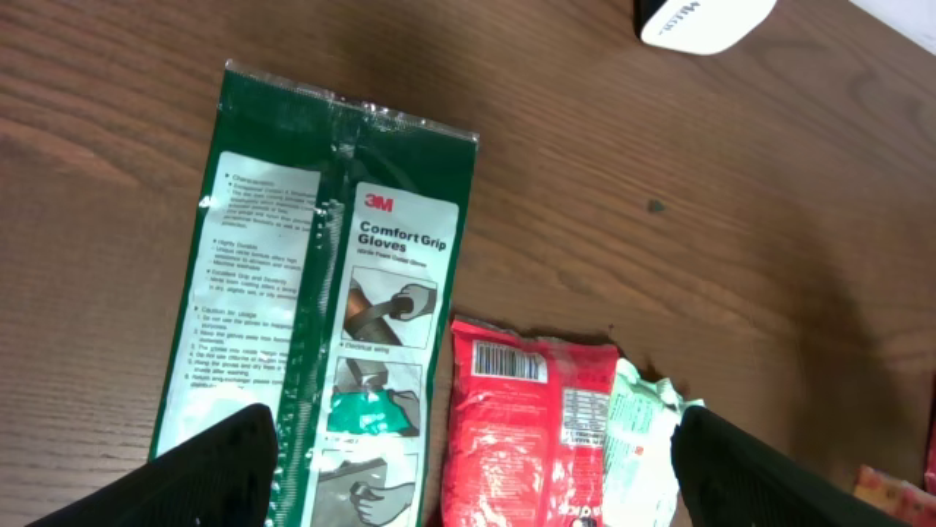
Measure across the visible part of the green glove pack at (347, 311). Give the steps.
Actual size: about 13.3 cm
Endpoints: (186, 280), (443, 330)
Size in pixels = sqrt((443 - 186)^2 + (330 - 280)^2) = 262 px
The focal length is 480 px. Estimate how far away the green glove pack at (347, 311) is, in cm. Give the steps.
Depth = focal length * actual size / size in pixels = 480 * 13.3 / 262 = 24.4 cm
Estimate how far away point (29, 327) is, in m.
0.212
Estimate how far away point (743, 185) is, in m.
0.390
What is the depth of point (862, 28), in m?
0.474
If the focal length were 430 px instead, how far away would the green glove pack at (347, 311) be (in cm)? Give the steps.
Depth = focal length * actual size / size in pixels = 430 * 13.3 / 262 = 21.8 cm
